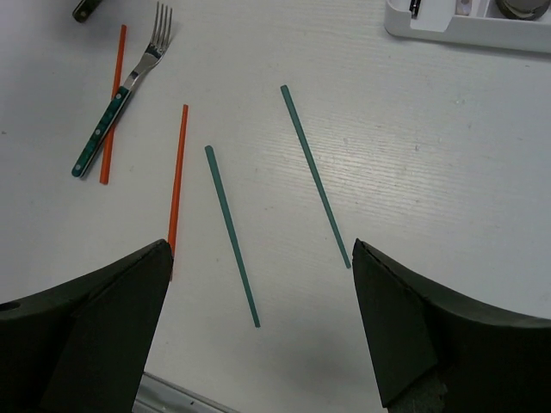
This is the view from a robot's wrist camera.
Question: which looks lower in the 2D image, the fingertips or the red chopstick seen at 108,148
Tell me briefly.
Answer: The fingertips are lower in the 2D image.

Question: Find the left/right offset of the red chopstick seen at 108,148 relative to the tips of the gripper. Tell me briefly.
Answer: Measured left/right from the fingertips, the red chopstick seen at 108,148 sits 0.185 metres left.

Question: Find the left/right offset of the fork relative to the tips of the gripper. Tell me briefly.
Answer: Measured left/right from the fingertips, the fork sits 0.127 metres left.

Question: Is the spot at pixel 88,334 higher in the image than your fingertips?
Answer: No.

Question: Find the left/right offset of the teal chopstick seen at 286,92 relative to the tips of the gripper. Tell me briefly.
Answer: Measured left/right from the fingertips, the teal chopstick seen at 286,92 sits 0.015 metres right.

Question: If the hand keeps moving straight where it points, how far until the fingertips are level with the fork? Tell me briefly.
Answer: Depth-wise, along the approach, the fork lies in front of the fingers by 0.303 metres.

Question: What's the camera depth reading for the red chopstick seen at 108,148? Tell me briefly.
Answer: The depth of the red chopstick seen at 108,148 is 0.380 metres.

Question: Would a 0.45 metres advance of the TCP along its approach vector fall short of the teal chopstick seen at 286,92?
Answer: No.

